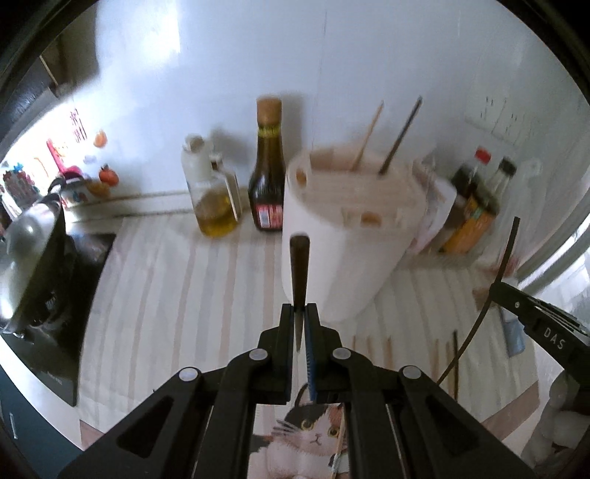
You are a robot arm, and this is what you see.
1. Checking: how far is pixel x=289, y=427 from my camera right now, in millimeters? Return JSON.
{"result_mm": 232}
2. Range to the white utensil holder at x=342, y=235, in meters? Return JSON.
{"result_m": 0.169}
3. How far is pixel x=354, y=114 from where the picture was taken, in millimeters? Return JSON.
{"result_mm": 286}
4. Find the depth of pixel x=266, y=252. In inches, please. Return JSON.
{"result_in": 15.0}
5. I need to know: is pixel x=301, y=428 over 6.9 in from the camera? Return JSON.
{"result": true}
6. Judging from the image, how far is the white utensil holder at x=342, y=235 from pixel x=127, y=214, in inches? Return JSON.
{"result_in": 19.3}
